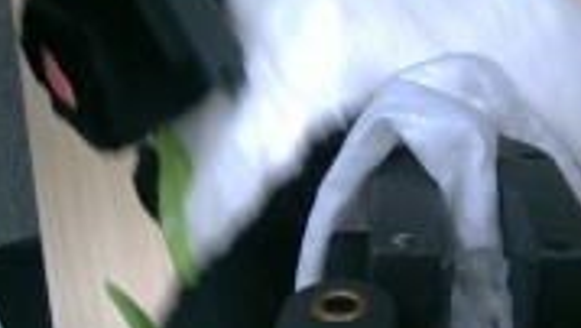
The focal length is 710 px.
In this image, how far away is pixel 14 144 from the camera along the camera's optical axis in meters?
1.226

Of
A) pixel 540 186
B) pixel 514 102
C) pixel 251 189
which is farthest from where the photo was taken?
pixel 251 189

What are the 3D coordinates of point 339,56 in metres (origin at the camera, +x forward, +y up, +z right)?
(0.143, 0.022, 0.010)

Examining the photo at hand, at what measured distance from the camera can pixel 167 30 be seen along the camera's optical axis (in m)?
0.157

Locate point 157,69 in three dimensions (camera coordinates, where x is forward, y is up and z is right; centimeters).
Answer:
(16.2, 2.1, -2.9)

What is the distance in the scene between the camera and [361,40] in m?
0.142

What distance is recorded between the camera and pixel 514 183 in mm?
86

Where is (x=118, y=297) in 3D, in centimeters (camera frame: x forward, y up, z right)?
(34.8, -6.2, -7.9)

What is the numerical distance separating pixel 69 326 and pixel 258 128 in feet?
0.762

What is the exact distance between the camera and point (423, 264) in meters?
0.074

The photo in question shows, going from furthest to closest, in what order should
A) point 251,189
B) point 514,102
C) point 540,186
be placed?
point 251,189 > point 514,102 > point 540,186

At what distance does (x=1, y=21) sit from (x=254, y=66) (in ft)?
4.381

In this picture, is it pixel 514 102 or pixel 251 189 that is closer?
pixel 514 102

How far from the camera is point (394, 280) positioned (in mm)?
75

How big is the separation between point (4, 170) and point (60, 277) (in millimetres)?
916

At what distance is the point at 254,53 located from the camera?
0.154 m

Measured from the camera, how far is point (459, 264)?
0.290ft

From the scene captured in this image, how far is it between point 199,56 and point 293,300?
3.64 inches

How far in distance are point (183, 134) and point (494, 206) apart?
0.093 meters

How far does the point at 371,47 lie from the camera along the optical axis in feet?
0.464

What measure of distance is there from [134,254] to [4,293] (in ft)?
0.463
